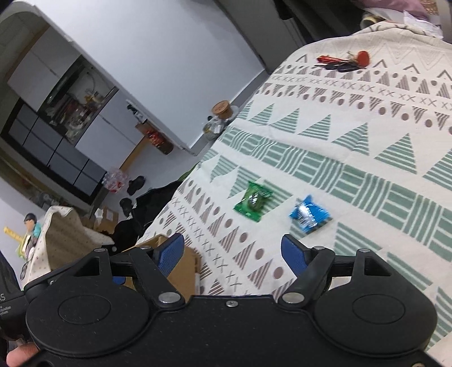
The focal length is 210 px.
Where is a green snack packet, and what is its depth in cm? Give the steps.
Location: (256, 195)
Edges: (245, 216), (262, 185)
Size in the image = √((262 − 245)² + (216 − 185)²) = 35 px
Actual size ≈ 5.7 cm
Distance from the camera = focal length × actual size ÷ size in the image = 210 × 5.7 ÷ 35 = 34.2 cm
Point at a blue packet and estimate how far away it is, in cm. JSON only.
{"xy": [308, 214], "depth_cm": 25.6}
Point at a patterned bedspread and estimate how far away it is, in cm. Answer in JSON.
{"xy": [363, 140], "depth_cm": 28.0}
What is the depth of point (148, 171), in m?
1.862
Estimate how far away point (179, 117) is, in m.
1.335
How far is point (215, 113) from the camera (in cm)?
133.9
